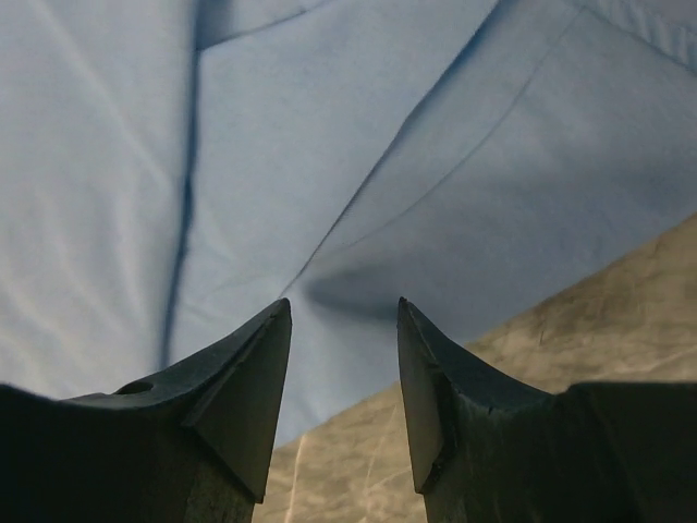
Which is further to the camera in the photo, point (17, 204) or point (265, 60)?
point (17, 204)

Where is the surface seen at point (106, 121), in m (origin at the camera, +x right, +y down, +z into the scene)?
(-0.095, -0.052, 0.160)

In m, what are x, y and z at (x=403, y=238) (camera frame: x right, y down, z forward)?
(0.017, -0.008, 0.153)

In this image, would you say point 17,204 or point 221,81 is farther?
point 17,204

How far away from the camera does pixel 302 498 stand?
21.5 cm

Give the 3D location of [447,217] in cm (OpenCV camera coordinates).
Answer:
(3.1, -1.4, 14.8)

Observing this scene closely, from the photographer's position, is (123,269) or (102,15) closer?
(102,15)

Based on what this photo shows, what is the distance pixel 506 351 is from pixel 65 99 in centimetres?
19.2

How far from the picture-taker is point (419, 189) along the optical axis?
0.479ft

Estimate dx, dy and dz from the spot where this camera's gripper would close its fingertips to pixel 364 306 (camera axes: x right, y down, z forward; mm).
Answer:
(8, 0, 17)

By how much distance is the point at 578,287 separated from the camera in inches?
5.77

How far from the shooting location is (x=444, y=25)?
0.415 ft

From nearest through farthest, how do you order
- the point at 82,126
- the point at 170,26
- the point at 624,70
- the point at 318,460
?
1. the point at 624,70
2. the point at 170,26
3. the point at 82,126
4. the point at 318,460

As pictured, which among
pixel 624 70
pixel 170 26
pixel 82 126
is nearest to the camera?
pixel 624 70

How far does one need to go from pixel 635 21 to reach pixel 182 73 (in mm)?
141

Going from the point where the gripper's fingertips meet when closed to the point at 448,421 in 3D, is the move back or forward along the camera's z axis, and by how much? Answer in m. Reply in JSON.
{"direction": "back", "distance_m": 0.081}

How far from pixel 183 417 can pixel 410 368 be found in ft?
0.213

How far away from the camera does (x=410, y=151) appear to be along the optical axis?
14.2cm

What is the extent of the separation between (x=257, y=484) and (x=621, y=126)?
142 mm

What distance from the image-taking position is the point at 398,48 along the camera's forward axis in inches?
5.17

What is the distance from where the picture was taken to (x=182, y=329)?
190 mm

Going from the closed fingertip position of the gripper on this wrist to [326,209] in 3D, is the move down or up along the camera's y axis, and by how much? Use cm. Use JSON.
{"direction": "up", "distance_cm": 3.6}

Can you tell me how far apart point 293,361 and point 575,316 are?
4.42 inches

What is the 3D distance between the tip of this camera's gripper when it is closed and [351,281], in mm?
18

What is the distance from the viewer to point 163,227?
0.552ft

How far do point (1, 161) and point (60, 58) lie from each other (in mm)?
56

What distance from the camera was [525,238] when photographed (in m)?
0.145
